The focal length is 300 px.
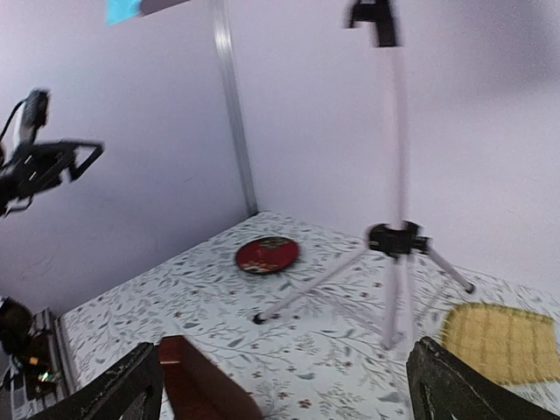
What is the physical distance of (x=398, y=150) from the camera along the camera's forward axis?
25.7 centimetres

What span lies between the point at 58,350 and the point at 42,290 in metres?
0.209

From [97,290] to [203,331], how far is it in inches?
16.35

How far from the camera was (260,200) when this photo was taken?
3.291ft

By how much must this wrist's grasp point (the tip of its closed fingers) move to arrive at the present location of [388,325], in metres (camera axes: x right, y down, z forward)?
(0.138, 0.100, 0.257)

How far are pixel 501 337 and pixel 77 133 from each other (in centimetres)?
97.5

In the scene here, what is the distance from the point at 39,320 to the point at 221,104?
81.5 centimetres

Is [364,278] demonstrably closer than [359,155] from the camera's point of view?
Yes

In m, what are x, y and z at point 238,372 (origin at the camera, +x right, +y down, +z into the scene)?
(-0.068, 0.261, 0.423)

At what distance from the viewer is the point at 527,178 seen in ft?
1.297

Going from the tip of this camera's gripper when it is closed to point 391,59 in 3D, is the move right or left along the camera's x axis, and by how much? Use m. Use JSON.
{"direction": "right", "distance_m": 0.095}

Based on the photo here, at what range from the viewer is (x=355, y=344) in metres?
0.442

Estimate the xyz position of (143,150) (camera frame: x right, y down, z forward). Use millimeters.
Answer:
(-373, -155, 737)

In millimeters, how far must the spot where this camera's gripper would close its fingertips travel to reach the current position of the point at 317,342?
408

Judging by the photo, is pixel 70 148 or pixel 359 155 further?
pixel 359 155

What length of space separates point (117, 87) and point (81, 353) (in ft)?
2.082

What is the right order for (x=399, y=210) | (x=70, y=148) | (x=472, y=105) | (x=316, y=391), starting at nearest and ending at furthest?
(x=399, y=210) → (x=70, y=148) → (x=316, y=391) → (x=472, y=105)

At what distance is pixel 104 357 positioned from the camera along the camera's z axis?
456mm

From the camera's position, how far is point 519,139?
0.385 meters

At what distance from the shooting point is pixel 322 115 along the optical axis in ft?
2.246

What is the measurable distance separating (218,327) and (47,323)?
1.539 feet

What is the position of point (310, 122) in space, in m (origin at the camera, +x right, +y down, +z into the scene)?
(0.072, -0.212, 0.720)

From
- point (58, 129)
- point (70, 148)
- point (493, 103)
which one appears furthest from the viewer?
point (58, 129)

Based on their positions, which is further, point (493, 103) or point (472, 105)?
point (472, 105)

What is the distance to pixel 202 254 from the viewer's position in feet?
2.578

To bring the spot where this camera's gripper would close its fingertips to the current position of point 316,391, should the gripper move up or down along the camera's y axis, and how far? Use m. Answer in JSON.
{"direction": "down", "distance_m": 0.211}

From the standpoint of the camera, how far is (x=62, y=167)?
0.976ft
